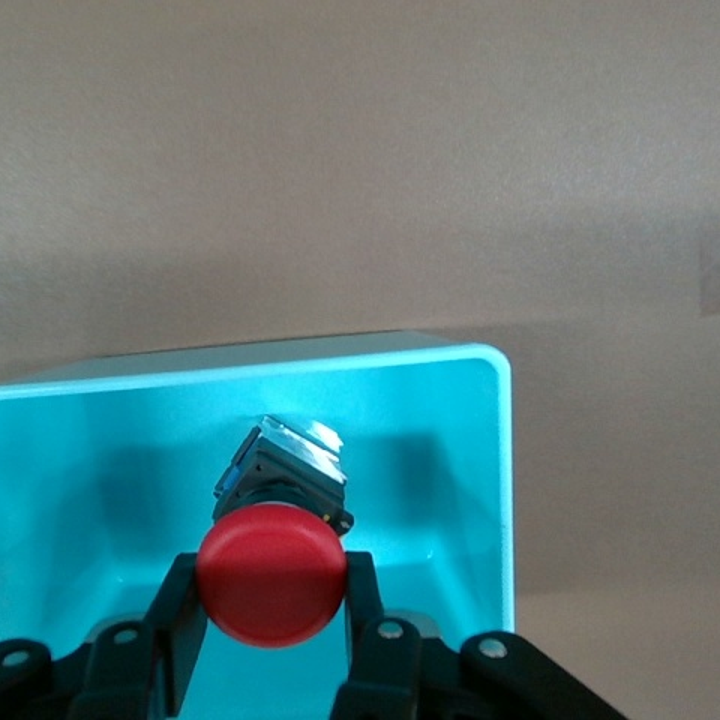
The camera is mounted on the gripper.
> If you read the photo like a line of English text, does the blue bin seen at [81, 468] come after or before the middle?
Before
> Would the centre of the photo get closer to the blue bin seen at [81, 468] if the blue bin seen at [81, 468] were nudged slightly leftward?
No
